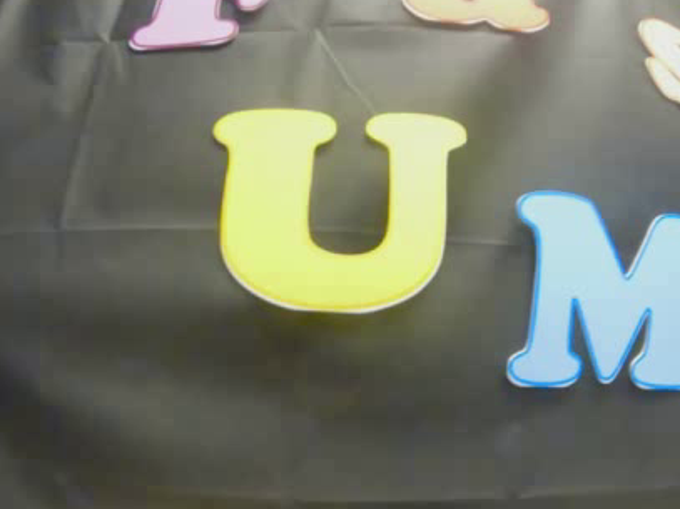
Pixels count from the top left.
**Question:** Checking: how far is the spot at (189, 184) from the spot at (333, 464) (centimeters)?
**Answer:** 51.3 centimeters

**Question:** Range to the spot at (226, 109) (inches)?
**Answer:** 31.6 inches

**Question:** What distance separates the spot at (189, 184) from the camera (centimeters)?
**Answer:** 77.3 centimeters

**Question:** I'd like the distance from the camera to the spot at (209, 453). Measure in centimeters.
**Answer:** 69.8 centimeters

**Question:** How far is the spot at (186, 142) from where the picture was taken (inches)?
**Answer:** 31.0 inches

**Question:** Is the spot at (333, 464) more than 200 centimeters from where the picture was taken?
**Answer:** Nope

